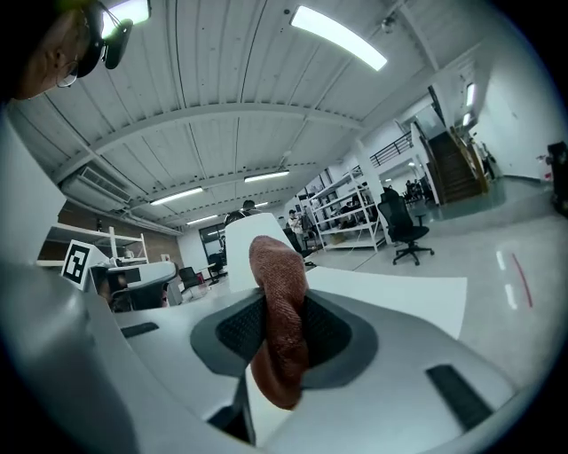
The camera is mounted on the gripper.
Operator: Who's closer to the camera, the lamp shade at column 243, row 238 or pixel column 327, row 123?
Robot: The lamp shade at column 243, row 238
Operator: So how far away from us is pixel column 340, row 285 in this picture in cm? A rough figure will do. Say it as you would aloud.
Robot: Fifty-five centimetres
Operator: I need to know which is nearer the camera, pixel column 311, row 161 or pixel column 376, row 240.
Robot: Pixel column 376, row 240
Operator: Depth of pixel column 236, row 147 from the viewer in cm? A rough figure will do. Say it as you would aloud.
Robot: Two hundred thirty-three centimetres
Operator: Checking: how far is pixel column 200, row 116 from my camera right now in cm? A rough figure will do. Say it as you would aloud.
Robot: One hundred twenty-one centimetres
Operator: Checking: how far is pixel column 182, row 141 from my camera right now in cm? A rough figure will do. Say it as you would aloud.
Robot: One hundred sixty-three centimetres
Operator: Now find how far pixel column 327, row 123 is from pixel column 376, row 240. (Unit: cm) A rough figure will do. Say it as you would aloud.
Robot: Two hundred seventy-eight centimetres
